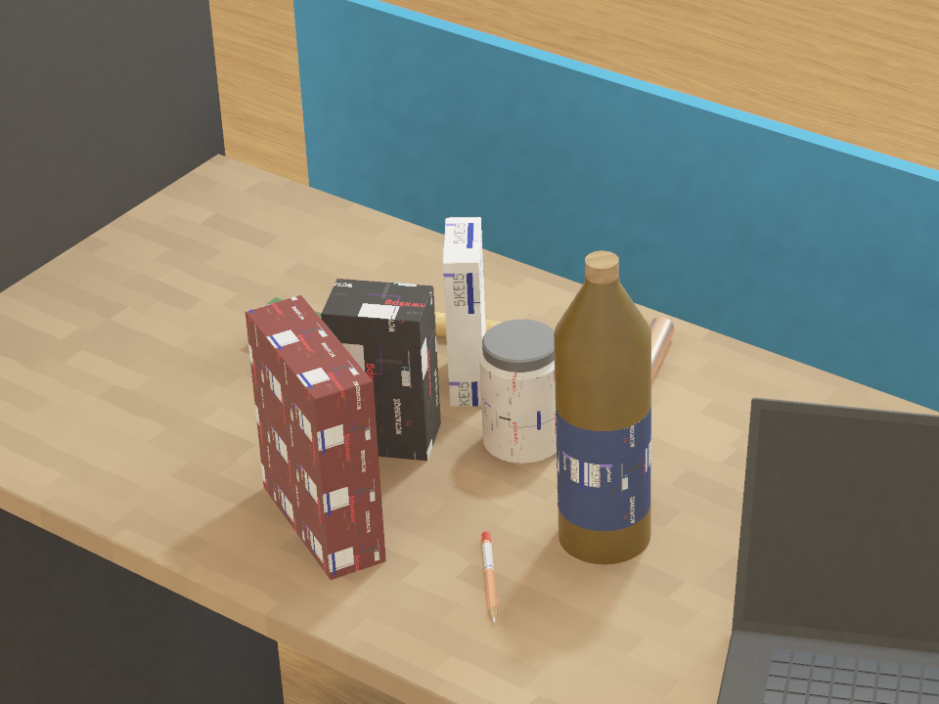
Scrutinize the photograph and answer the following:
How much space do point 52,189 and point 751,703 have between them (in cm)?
107.0

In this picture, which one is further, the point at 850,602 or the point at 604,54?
the point at 604,54

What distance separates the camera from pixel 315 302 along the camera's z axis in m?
2.752

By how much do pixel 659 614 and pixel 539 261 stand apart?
32.83 inches

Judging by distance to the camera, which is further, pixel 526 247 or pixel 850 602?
pixel 526 247

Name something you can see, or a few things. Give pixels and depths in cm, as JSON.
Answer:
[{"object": "jar", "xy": [518, 391], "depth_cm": 243.7}]

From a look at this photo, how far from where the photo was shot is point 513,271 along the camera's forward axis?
9.151 feet

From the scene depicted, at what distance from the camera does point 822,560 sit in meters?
2.235

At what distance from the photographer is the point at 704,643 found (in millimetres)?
2261

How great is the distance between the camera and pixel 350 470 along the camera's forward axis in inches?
90.48

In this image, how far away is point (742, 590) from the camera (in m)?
2.253

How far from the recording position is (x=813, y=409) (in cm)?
222.7

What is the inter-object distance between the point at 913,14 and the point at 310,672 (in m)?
2.354

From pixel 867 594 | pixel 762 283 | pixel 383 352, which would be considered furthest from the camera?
pixel 762 283

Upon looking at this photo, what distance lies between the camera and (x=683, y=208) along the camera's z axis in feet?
9.398

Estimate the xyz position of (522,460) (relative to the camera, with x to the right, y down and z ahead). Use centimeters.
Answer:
(5.3, 10.7, 248.4)

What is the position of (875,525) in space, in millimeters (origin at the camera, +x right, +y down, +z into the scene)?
(360, 154, 2223)

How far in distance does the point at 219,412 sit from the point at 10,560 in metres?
0.498
